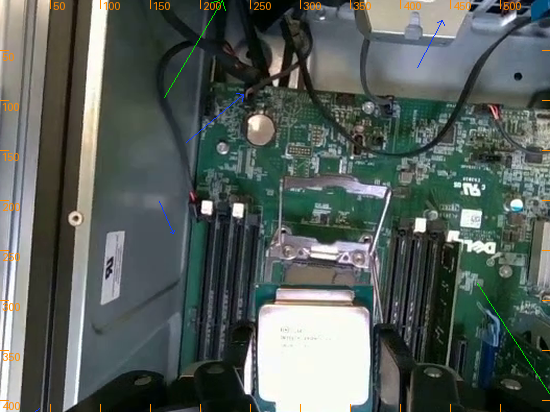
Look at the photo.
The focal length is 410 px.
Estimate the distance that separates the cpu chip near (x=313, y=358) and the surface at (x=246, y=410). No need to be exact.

64 mm.

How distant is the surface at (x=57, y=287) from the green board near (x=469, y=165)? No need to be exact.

246 mm.

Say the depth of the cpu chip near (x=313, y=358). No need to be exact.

145 mm.

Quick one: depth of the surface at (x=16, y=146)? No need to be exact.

318 mm.

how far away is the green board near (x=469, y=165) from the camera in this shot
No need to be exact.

268 mm.

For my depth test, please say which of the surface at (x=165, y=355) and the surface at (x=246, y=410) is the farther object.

The surface at (x=165, y=355).

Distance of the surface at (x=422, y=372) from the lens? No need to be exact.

102 mm.

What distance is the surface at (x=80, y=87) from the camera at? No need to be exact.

130 mm.

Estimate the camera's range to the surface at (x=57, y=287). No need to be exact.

131 mm.

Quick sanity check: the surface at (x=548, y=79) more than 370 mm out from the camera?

No.

